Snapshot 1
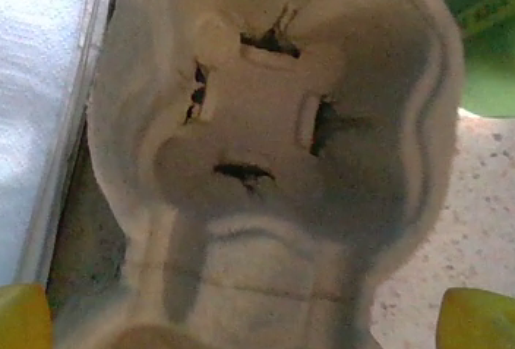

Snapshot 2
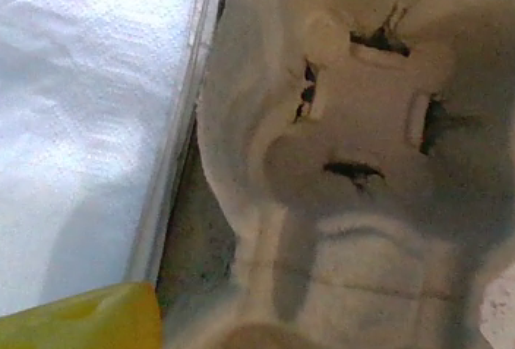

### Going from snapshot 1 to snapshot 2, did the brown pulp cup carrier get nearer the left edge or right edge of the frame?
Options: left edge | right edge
right edge

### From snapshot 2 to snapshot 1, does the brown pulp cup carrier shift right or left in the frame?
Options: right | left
left

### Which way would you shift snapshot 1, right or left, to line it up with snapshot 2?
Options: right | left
right

